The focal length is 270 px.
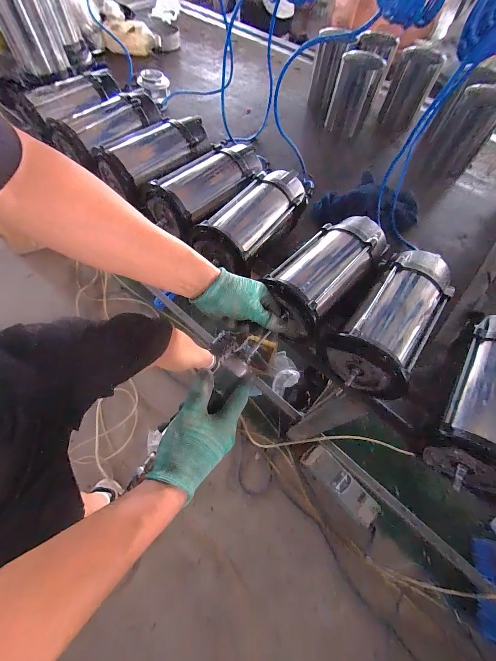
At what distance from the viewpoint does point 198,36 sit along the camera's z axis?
4.210 ft

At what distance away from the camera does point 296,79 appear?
1009mm

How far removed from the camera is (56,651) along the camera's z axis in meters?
0.206

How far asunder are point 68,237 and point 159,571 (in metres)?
1.169

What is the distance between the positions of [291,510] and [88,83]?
1.534 meters

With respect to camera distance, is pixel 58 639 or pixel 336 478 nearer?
pixel 58 639

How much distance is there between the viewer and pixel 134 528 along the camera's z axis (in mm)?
251

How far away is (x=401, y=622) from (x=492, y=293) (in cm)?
120.8

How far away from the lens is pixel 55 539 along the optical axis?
0.255 m

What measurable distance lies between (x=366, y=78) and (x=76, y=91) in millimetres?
809

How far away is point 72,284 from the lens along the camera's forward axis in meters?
1.649

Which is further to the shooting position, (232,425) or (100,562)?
(232,425)

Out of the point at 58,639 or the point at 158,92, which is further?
the point at 158,92

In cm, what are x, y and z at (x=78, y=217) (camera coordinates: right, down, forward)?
(-18.6, -12.4, 29.3)

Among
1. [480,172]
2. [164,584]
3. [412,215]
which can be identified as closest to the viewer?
[412,215]

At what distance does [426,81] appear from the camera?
77.9 cm

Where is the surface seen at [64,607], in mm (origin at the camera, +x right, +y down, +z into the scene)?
(-148, 224, 215)

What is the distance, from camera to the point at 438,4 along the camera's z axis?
14.40 inches

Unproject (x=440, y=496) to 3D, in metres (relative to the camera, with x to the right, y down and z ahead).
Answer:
(0.869, 0.749, 1.202)

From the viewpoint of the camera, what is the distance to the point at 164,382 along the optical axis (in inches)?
49.34

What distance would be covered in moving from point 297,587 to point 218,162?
140.8cm

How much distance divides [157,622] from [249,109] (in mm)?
1745

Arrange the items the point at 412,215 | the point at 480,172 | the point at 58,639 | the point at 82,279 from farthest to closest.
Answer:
the point at 82,279 → the point at 480,172 → the point at 412,215 → the point at 58,639
